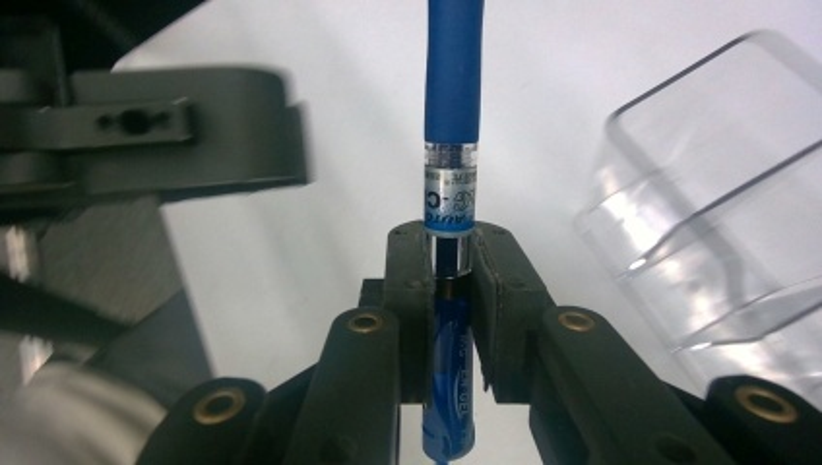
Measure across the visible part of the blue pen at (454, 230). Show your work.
Actual size ≈ 1.0 cm
Edges: (426, 230), (471, 231)
Size in the image = sqrt((471 - 426)^2 + (231 - 230)^2) = 45 px
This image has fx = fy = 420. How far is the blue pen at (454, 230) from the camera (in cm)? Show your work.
Distance from the camera = focal length * actual size / size in the image = 420 * 1.0 / 45 = 9.3 cm
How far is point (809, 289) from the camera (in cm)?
20.1
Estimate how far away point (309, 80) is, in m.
0.320
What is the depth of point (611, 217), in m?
0.235
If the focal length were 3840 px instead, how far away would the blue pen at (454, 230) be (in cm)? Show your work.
Distance from the camera = focal length * actual size / size in the image = 3840 * 1.0 / 45 = 85.3 cm
